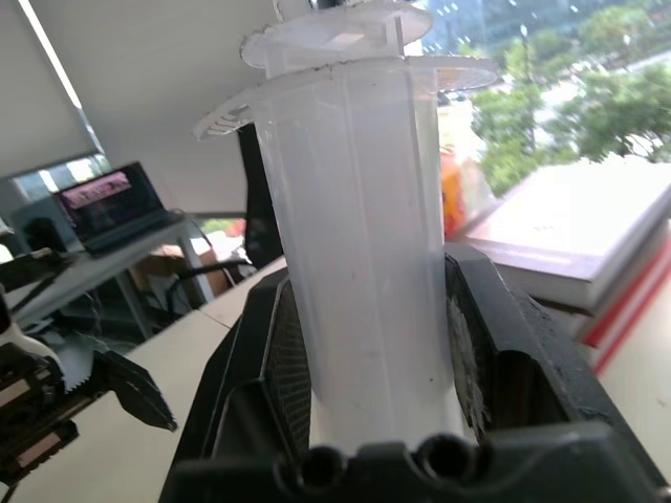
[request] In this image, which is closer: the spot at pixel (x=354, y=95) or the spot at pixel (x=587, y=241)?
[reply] the spot at pixel (x=354, y=95)
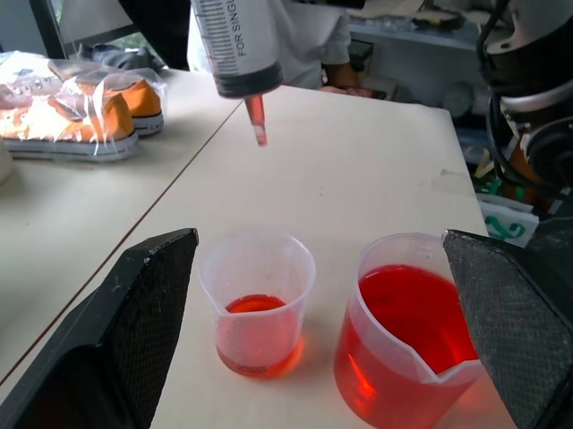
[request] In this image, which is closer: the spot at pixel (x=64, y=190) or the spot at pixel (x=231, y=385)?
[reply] the spot at pixel (x=231, y=385)
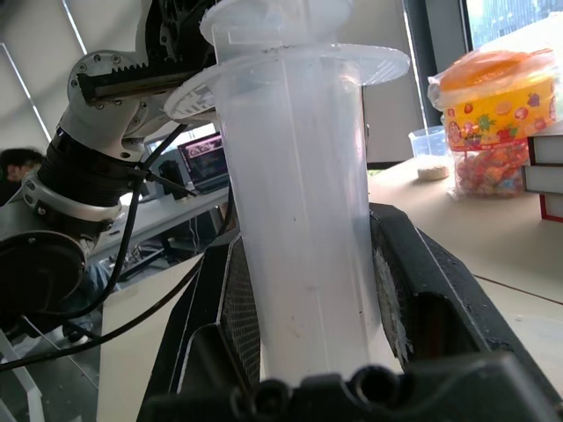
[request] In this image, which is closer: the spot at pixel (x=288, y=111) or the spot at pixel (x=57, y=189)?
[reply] the spot at pixel (x=288, y=111)
